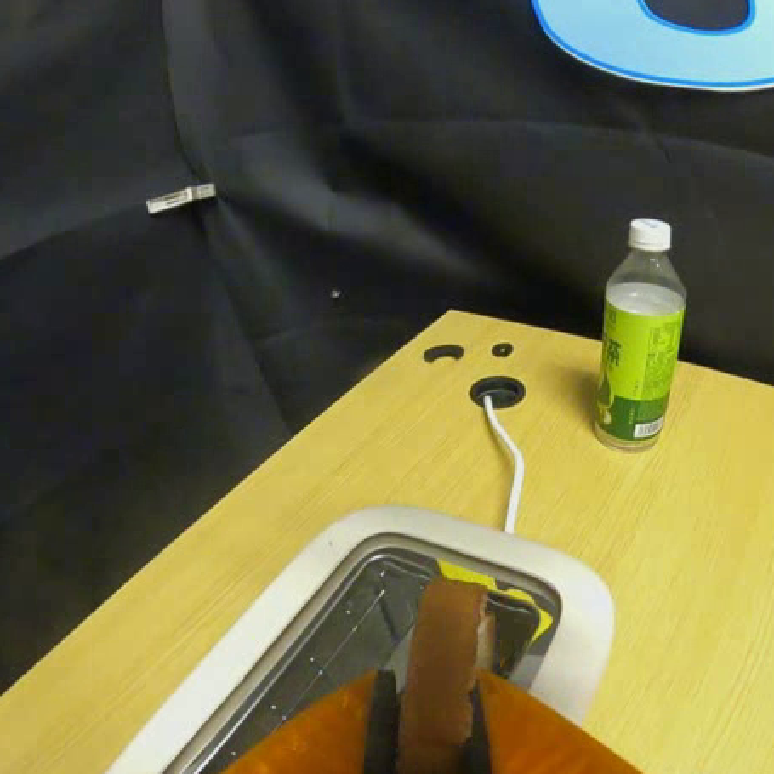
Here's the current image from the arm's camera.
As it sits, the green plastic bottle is 22 centimeters tall.
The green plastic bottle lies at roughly 39 centimeters from the camera.
